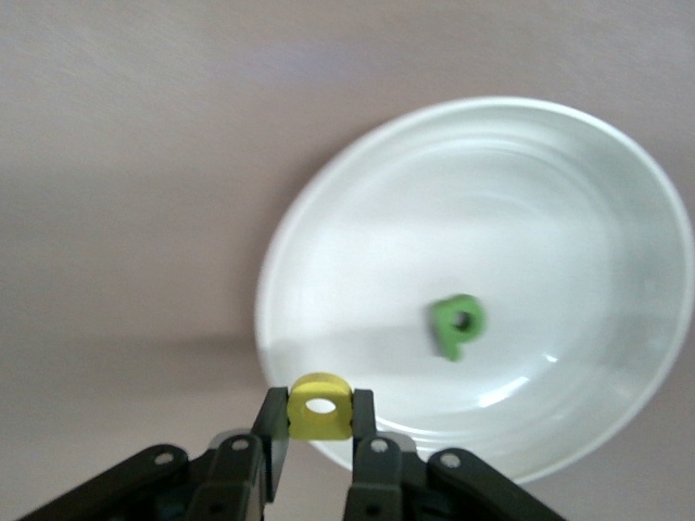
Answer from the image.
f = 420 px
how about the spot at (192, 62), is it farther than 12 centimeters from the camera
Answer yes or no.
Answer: yes
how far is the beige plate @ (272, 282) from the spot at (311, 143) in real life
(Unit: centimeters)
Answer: 6.4
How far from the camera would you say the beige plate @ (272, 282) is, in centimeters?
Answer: 18.3
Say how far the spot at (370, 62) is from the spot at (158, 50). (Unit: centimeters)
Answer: 8.8
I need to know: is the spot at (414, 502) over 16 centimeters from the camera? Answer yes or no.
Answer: no
